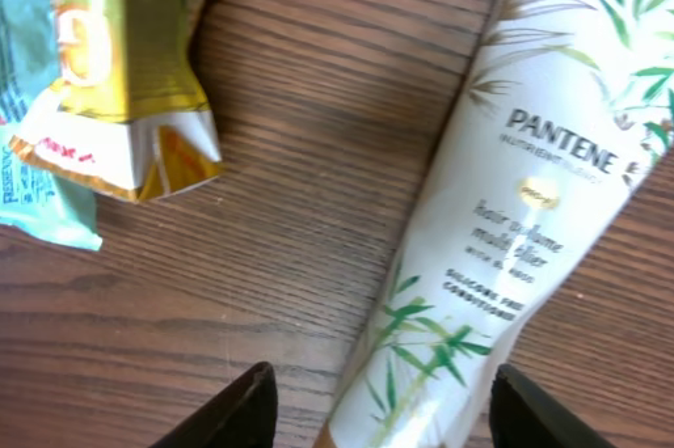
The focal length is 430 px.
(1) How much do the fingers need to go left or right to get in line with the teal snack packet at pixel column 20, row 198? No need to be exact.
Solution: 13 centimeters to the left
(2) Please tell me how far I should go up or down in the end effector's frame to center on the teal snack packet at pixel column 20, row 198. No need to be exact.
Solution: 2 centimeters up
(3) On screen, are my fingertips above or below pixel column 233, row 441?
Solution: above
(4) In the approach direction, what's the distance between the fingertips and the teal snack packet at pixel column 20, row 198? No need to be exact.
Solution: 6 centimeters
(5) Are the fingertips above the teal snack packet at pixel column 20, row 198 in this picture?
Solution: no
